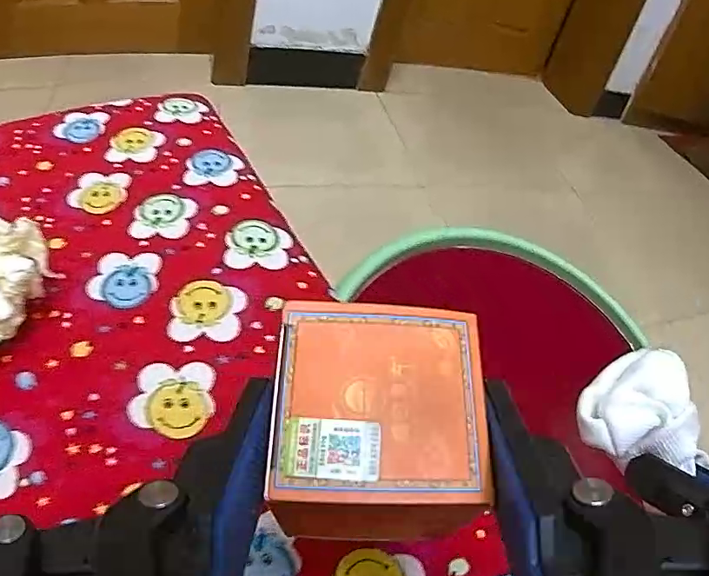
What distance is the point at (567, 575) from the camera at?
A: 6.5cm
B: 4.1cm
A
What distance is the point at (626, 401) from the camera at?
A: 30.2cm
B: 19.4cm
B
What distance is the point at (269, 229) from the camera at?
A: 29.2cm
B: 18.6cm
A
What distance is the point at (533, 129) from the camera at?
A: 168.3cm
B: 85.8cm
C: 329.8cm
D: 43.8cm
A
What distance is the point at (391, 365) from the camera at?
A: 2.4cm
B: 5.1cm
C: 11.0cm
C
